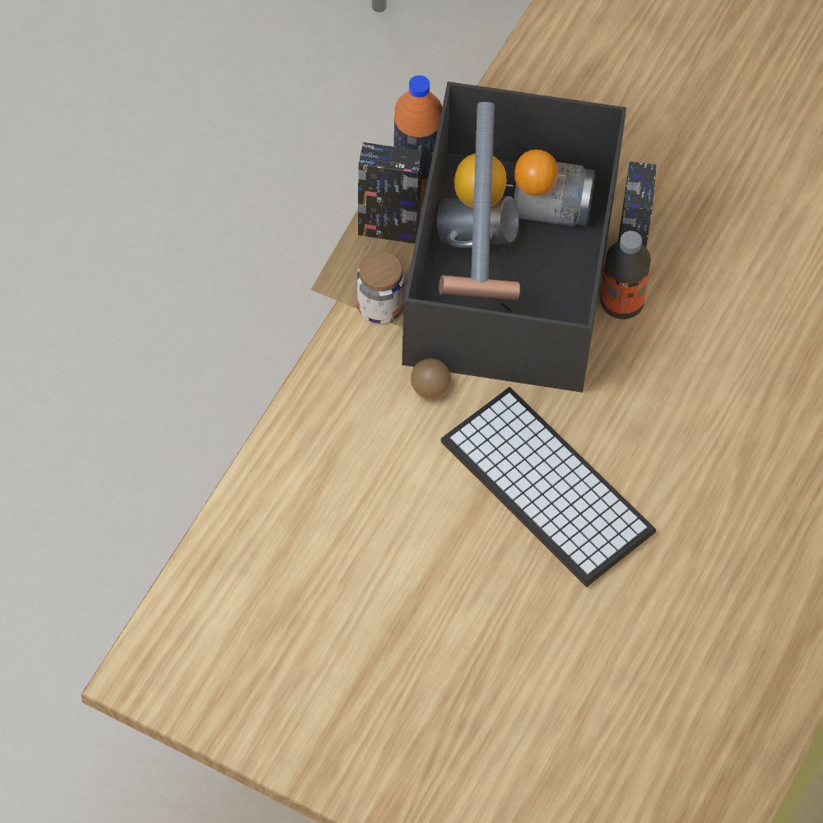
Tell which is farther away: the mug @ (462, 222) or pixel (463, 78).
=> pixel (463, 78)
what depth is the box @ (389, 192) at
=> roughly 4.19m
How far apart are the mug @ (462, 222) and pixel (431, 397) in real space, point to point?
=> roughly 0.27m
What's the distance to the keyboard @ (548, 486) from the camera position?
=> roughly 4.07m
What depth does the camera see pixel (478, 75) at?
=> roughly 5.41m
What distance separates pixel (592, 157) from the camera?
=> roughly 4.32m
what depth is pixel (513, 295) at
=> roughly 4.11m
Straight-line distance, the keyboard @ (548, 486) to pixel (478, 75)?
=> roughly 1.52m
